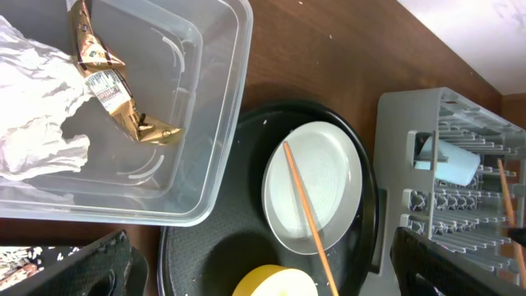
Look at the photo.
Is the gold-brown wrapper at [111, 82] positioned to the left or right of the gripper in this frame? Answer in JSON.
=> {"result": "left"}
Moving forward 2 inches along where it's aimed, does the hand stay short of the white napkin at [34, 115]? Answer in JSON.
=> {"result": true}
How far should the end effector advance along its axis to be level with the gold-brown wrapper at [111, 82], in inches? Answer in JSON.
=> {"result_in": 5.8}
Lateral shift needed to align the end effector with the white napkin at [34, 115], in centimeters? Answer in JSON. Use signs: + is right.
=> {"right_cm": -17.1}
